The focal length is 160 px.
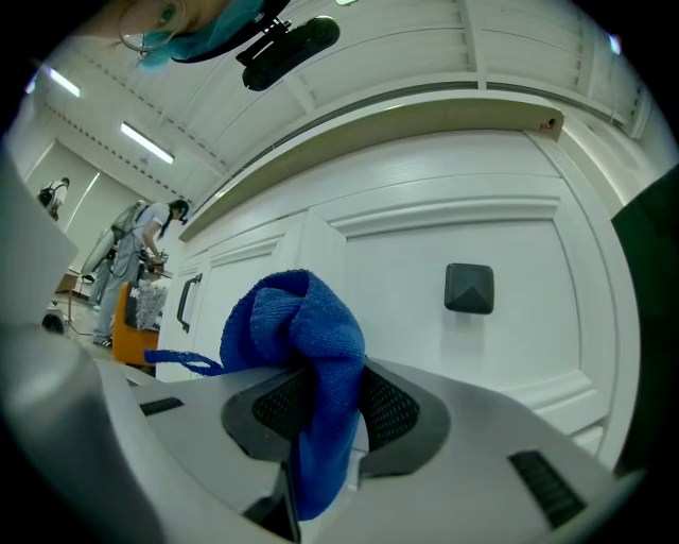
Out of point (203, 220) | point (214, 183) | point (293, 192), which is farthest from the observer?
point (214, 183)

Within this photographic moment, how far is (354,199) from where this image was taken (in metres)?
0.157

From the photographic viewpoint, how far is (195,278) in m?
0.281

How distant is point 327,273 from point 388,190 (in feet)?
0.332

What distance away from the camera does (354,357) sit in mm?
83

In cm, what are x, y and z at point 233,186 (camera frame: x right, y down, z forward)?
(-21.2, -18.4, 26.5)

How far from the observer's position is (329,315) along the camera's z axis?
0.275ft

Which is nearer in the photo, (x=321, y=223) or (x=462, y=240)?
(x=462, y=240)

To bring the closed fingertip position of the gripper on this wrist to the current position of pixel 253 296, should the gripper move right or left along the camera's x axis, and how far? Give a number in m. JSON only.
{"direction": "left", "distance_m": 0.048}

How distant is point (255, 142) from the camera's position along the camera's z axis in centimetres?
191.1

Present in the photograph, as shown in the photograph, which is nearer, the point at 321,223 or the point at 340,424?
the point at 340,424

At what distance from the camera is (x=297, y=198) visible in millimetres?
207

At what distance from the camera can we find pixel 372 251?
0.135 m

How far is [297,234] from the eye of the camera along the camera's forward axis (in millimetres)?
178

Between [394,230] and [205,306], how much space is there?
33.1cm

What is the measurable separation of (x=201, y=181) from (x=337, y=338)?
4.268 meters

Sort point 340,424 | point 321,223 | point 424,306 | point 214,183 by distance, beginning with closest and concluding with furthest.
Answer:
point 340,424 → point 424,306 → point 321,223 → point 214,183

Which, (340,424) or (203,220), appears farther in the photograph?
(203,220)

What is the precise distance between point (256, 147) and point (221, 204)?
9.036ft

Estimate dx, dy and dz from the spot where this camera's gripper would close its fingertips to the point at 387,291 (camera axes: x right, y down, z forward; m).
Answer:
(0.044, -0.042, 0.013)

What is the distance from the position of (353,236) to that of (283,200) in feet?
0.480

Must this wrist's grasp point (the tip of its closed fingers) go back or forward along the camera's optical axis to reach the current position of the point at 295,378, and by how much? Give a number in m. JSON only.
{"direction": "back", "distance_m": 0.035}

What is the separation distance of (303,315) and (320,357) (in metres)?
0.025

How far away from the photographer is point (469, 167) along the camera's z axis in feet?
0.370

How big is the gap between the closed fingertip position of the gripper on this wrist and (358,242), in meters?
0.095

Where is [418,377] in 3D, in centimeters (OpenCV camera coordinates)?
(3.8, 4.8, 6.5)

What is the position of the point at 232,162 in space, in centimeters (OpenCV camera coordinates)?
(-190.0, -207.0, 219.1)
